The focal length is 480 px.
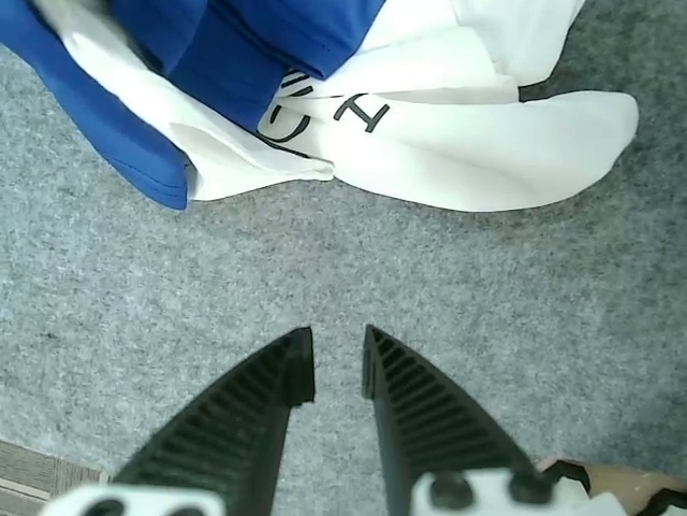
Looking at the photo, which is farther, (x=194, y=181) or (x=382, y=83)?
(x=194, y=181)

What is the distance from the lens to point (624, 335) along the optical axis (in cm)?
22.9

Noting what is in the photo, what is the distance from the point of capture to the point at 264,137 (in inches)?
8.16

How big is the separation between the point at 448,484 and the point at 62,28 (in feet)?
0.427

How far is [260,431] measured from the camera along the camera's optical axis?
9.2 centimetres

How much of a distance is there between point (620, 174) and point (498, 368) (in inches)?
4.13

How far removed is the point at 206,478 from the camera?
0.266 feet

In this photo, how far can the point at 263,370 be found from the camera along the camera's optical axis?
0.113m

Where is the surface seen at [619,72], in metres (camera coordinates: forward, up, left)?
(0.202, 0.078, -0.116)

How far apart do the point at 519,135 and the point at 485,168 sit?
0.016 meters

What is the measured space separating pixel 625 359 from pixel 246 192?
198mm

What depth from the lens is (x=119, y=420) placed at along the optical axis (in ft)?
0.899

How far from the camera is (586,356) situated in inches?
9.18

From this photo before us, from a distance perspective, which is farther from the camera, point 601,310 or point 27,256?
point 27,256

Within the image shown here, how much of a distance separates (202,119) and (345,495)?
22.1cm

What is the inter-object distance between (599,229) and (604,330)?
0.049 metres

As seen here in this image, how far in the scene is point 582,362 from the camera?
0.768 feet

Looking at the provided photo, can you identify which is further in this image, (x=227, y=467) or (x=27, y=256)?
(x=27, y=256)

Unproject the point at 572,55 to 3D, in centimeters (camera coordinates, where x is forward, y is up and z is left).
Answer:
(20.3, 8.5, -9.6)

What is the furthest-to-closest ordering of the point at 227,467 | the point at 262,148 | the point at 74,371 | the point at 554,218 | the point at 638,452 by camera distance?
the point at 74,371, the point at 638,452, the point at 554,218, the point at 262,148, the point at 227,467

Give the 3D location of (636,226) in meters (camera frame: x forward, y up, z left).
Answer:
(0.217, 0.015, -0.131)

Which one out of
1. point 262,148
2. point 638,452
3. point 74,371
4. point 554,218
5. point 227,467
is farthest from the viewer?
point 74,371

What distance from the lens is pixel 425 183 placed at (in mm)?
200
